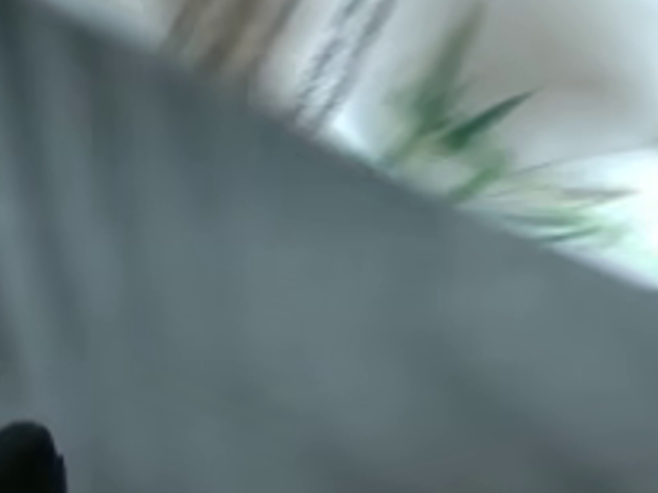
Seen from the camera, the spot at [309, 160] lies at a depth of 194 millimetres.
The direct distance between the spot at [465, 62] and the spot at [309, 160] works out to 42 millimetres.
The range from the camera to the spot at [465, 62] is 163 millimetres.
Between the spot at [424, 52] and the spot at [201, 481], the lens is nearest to the spot at [424, 52].
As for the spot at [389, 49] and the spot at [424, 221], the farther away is the spot at [424, 221].
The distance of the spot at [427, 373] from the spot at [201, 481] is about 48 millimetres.
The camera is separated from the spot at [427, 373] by 210 millimetres.
